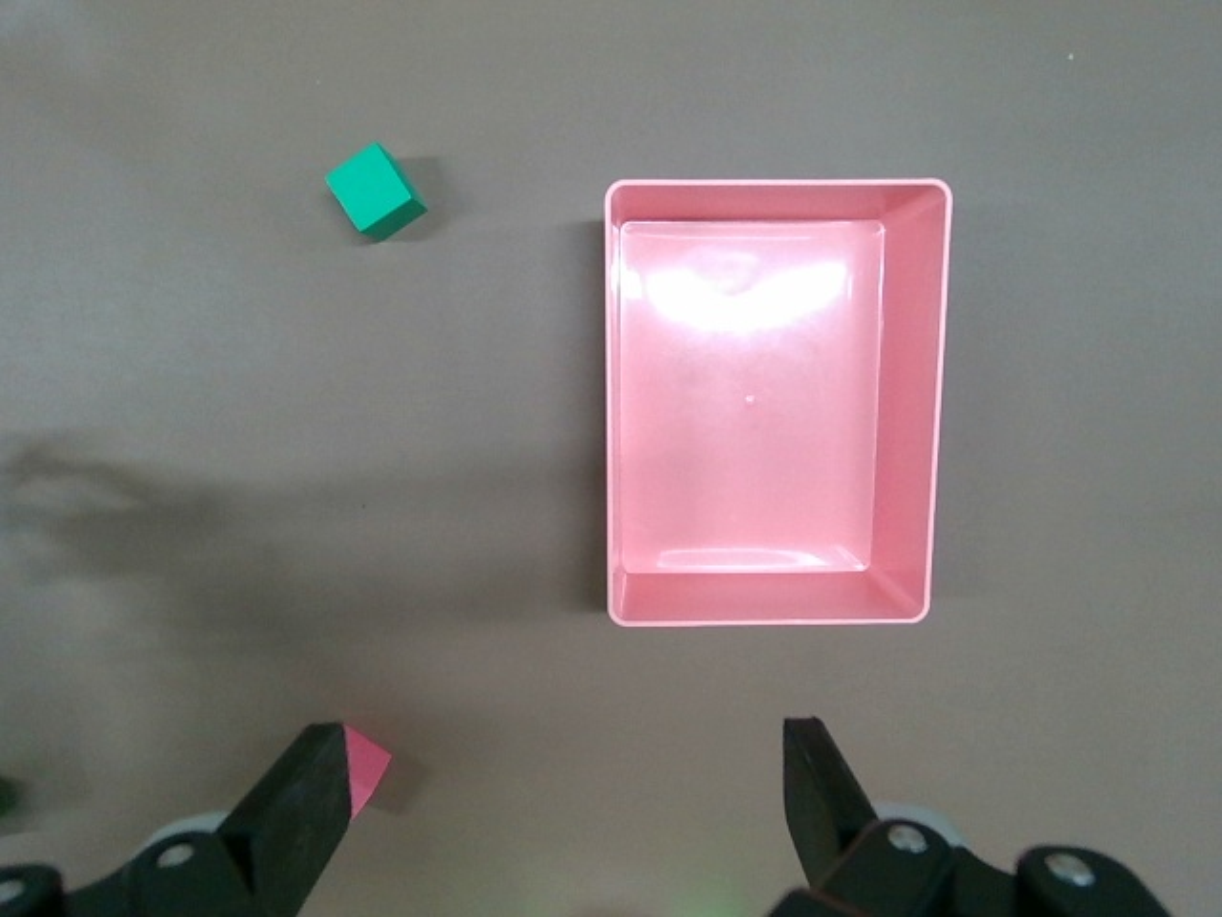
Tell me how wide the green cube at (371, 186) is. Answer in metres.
Close to 0.052m.
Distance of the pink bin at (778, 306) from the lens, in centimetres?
It's 61.6cm away.
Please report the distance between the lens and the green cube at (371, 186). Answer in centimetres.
The depth is 55.5cm.
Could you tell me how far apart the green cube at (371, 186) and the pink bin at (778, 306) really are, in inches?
Close to 13.2in.
